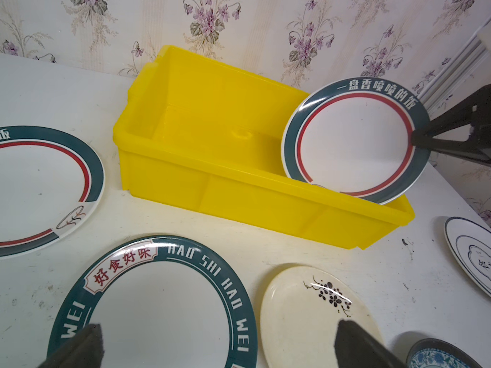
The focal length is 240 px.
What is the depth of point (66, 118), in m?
0.369
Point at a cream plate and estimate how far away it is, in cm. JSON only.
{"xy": [307, 299], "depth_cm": 29.5}
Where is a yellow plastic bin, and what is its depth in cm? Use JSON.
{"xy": [200, 126], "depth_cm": 44.2}
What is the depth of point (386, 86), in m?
0.327
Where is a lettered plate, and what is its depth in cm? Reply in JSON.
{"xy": [162, 293], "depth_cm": 25.0}
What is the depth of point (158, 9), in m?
0.452
